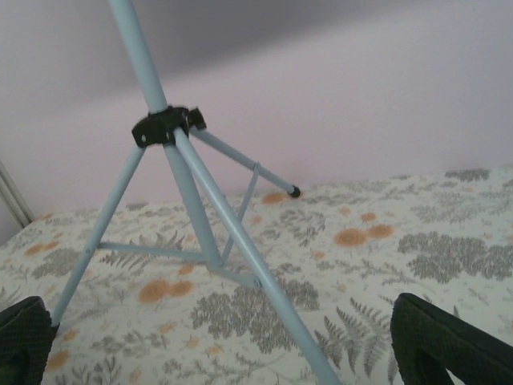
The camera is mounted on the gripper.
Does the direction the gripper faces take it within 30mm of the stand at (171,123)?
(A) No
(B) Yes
(A)
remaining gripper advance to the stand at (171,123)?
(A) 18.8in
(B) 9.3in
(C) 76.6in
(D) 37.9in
(B)
